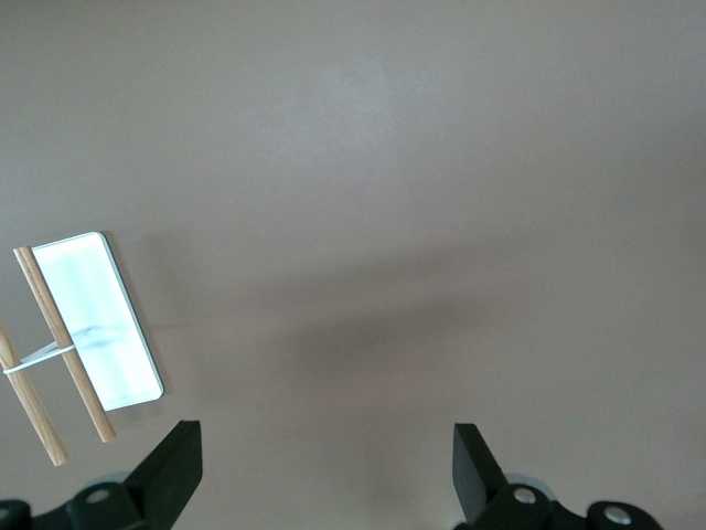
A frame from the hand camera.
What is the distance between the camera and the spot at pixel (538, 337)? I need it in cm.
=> 55.7 centimetres
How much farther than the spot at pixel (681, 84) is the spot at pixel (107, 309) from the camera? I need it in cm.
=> 7.9 centimetres
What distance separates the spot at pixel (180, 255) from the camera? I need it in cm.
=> 55.0 centimetres
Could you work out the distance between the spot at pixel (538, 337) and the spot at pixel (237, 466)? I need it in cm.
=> 45.7 centimetres
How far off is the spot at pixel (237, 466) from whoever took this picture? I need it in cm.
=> 61.1 centimetres
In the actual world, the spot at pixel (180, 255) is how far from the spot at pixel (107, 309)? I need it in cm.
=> 12.9 centimetres
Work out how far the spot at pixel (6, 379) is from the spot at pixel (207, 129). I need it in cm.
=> 45.6 centimetres
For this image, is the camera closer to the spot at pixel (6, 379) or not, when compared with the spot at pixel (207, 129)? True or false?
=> false
